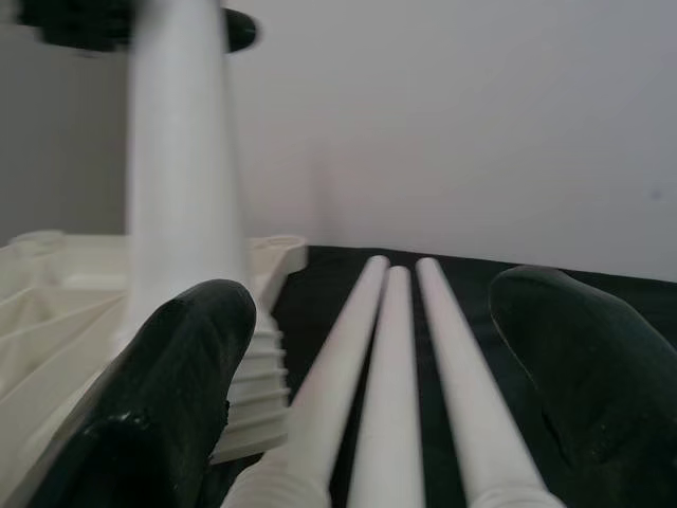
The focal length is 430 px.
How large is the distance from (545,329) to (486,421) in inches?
6.13

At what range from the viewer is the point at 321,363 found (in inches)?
10.92

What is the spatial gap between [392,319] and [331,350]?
67 mm

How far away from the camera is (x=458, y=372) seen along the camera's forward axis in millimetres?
261

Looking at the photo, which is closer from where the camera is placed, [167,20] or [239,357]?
[239,357]

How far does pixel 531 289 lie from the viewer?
84 mm

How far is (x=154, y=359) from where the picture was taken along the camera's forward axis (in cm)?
6.4

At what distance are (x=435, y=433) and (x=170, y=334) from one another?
0.699ft

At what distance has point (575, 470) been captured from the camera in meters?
0.064

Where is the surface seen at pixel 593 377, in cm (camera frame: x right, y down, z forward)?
(4.0, 2.0, 6.7)

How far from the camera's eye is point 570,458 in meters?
0.065

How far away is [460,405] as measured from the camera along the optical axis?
23.1 centimetres

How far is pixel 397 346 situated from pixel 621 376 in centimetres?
23.6

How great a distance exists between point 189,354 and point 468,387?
0.688 feet

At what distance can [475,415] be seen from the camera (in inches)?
8.64

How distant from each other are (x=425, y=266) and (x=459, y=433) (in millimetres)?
296

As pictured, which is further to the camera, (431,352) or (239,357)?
(431,352)

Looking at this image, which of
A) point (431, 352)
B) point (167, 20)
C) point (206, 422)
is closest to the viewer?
point (206, 422)

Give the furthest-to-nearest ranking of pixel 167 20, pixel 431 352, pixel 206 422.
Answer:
1. pixel 431 352
2. pixel 167 20
3. pixel 206 422

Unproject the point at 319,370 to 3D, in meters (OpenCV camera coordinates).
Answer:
(-0.013, 0.076, 0.267)

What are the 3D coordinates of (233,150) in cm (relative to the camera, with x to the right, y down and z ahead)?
(-4.1, -3.8, 16.5)

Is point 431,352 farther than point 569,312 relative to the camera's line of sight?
Yes

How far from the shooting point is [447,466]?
0.220m
